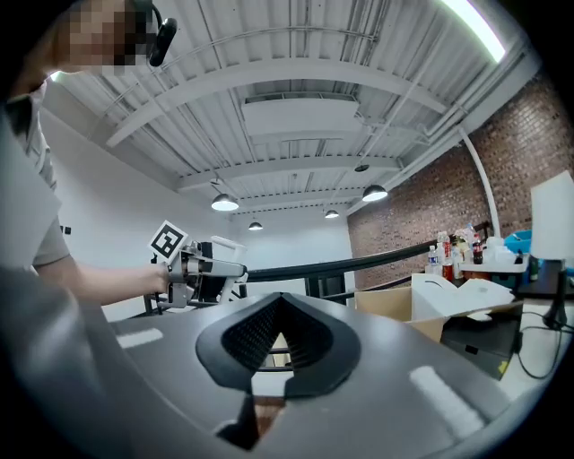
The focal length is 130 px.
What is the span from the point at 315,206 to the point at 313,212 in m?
0.315

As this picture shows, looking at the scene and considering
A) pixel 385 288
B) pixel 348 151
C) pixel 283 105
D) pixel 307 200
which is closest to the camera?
pixel 385 288

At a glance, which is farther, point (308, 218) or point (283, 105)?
point (308, 218)

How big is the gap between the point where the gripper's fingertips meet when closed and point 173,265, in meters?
0.212

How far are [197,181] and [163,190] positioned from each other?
79.5 centimetres

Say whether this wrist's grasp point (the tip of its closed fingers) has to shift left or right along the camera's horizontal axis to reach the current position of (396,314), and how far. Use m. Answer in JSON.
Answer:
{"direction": "right", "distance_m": 0.425}

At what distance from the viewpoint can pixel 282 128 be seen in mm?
1620

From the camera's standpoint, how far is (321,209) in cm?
580.5

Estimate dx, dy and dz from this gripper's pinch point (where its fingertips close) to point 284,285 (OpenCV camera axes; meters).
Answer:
(0.023, 2.457, 5.289)

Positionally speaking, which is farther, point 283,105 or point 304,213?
point 304,213

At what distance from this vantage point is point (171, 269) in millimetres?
195

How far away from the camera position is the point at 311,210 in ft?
18.999

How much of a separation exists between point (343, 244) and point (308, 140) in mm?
4612

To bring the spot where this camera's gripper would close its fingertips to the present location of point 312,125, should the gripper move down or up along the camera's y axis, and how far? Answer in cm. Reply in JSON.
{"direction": "up", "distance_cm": 143.0}

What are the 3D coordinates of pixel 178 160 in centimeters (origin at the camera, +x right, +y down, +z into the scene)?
(-216.9, -133.7, 221.2)

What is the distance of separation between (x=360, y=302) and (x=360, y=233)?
555.2 centimetres

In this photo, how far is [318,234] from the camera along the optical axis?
5621mm

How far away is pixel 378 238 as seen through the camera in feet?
13.447

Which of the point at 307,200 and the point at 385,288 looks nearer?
the point at 385,288

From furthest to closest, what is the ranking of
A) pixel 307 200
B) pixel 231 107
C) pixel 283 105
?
pixel 307 200
pixel 231 107
pixel 283 105

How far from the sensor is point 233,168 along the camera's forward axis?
2.758 m

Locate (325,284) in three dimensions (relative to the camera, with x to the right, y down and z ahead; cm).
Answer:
(190.5, 275.9, 589.4)

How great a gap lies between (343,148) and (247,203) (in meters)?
3.466

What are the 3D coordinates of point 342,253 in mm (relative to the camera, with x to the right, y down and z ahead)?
(2497, 1190, 5523)

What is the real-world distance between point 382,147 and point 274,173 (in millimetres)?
2534

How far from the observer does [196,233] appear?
11.552ft

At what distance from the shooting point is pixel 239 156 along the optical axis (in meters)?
2.524
